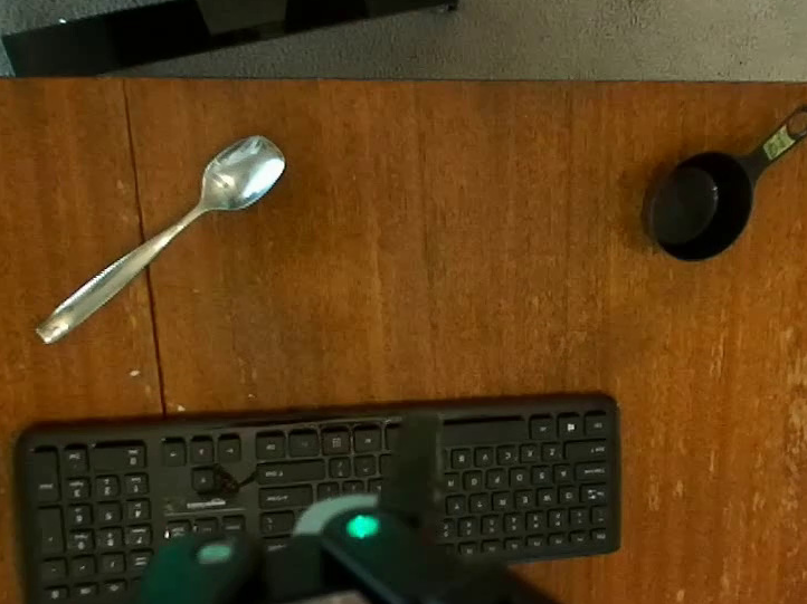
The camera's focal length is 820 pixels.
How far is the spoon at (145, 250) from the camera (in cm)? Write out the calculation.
Actual size ≈ 20.8 cm
Endpoints: (39, 336), (276, 146)
Size in the image = √((276 - 39)² + (336 - 146)²) = 304 px
Distance = focal length × actual size / size in the image = 820 × 20.8 / 304 = 56.1 cm
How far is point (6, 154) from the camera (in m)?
0.538
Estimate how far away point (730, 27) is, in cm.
140.5
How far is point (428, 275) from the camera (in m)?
0.631
